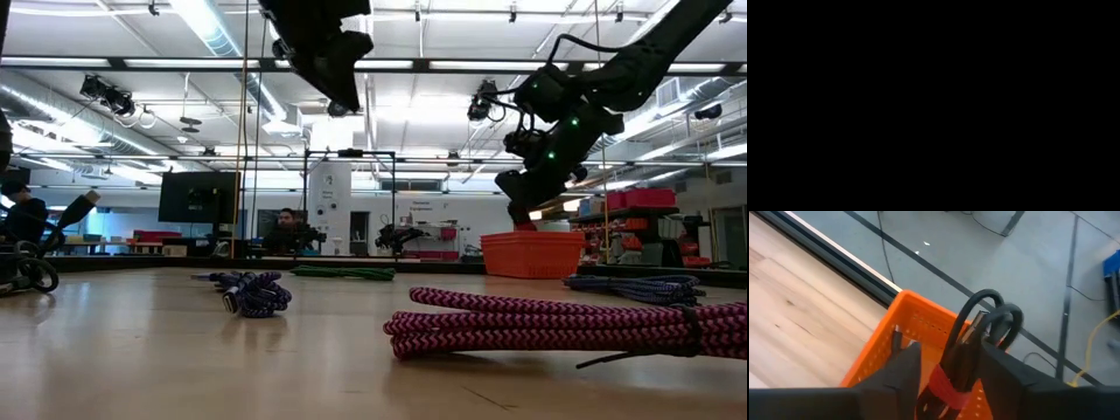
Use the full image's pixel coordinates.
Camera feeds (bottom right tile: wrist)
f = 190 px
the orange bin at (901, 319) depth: 187 mm
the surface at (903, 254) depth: 1545 mm
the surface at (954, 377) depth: 114 mm
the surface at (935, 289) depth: 1458 mm
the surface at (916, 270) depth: 1499 mm
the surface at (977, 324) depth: 109 mm
